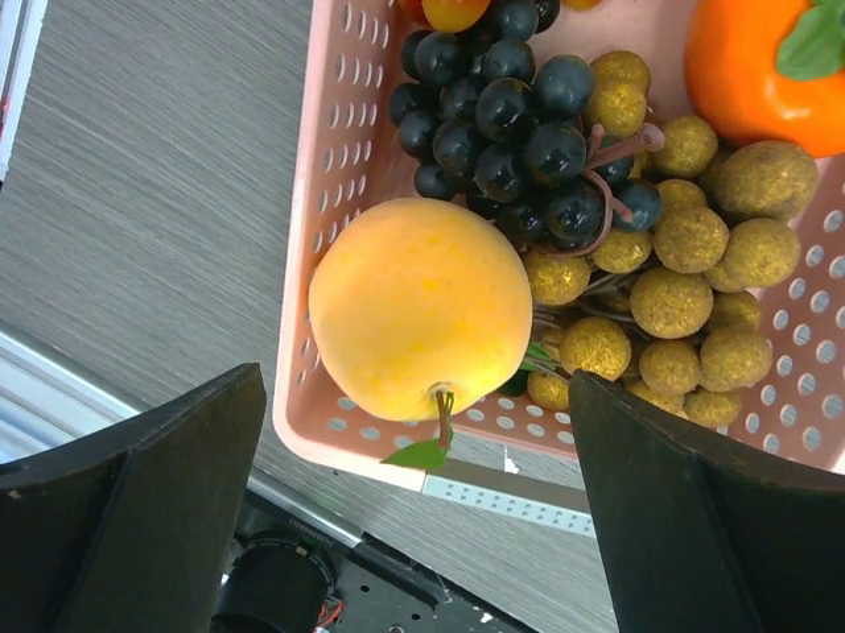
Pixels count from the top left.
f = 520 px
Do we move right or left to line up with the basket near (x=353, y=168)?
Hmm, left.
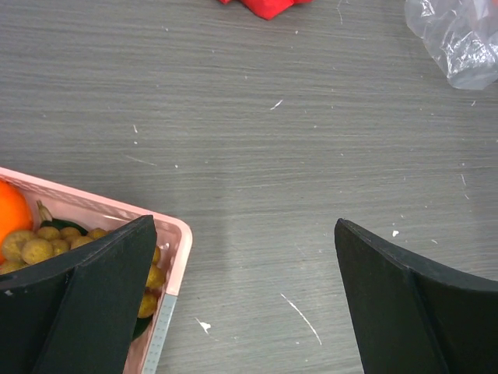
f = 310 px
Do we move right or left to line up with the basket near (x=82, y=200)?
Hmm, left.
